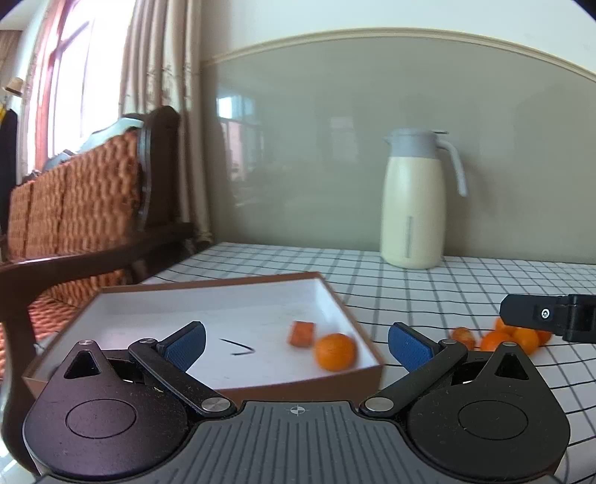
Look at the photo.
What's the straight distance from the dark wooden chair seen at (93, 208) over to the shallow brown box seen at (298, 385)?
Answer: 80.3 cm
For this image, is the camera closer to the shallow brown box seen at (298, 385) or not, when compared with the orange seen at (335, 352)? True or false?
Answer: true
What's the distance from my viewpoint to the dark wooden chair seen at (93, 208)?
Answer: 65.4 cm
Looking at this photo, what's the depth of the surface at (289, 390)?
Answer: 18.5 cm
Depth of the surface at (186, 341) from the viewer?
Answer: 11.0 cm
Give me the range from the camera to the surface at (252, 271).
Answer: 53.2 cm
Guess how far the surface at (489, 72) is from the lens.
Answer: 44.0 cm
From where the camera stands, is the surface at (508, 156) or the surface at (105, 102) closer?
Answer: the surface at (508, 156)
